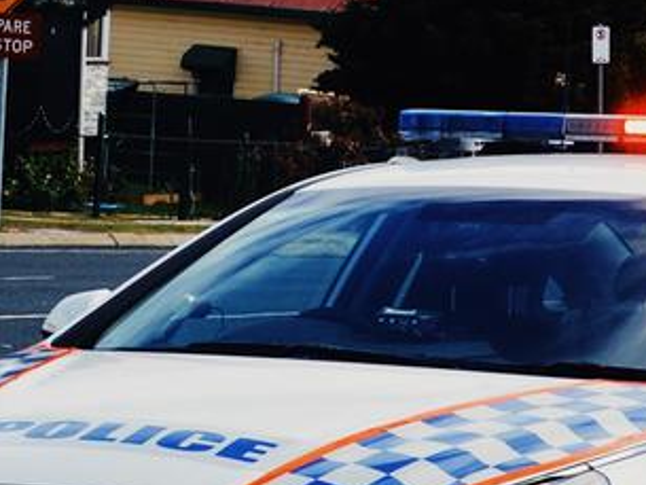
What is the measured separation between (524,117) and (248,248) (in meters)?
1.91

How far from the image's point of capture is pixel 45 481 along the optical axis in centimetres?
486

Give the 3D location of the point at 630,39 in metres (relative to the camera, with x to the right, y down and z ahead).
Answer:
(5.84, -3.87, 49.42)

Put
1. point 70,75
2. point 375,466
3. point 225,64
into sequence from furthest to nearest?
point 225,64, point 70,75, point 375,466

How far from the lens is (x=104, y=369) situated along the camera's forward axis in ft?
19.0

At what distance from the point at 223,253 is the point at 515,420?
1.78 metres

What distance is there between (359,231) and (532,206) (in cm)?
50

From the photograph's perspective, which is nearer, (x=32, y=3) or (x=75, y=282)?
(x=75, y=282)

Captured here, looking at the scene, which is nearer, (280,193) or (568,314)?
(568,314)

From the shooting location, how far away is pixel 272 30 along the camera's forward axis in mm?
68306

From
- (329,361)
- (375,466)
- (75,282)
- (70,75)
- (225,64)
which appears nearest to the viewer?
(375,466)

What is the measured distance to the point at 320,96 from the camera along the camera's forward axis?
48.4 metres

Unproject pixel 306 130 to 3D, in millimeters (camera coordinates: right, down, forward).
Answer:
(-272, -1807, 41679)

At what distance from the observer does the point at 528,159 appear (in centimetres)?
707

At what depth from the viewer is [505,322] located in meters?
6.02

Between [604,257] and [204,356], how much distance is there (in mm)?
1012

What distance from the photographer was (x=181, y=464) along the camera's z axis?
16.0 ft

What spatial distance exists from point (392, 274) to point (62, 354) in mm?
862

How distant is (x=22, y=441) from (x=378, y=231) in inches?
69.4

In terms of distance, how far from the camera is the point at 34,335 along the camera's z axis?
1652 cm

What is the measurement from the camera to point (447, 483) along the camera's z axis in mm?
4783

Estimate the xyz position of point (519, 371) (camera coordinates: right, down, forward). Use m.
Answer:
(0.43, 0.28, 5.69)

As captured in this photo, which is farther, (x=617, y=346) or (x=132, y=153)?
(x=132, y=153)
